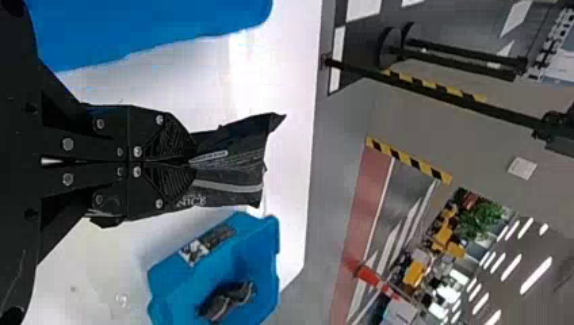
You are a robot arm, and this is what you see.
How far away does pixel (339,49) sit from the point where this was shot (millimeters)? ~1856 mm
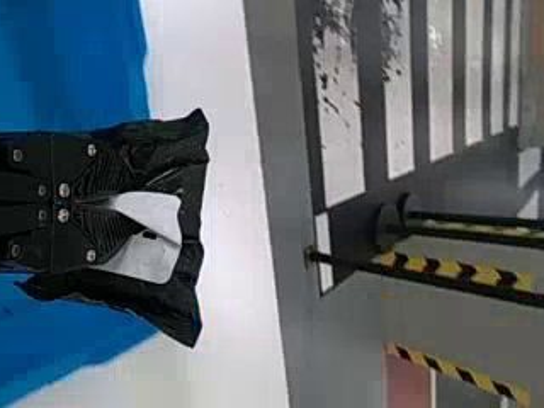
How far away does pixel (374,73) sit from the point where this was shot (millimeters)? ~2203 mm
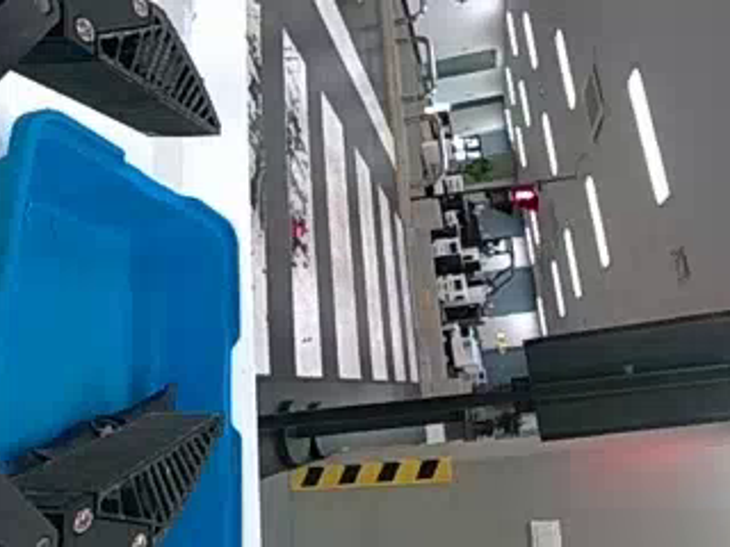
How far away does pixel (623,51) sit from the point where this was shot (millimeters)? ~4580 mm
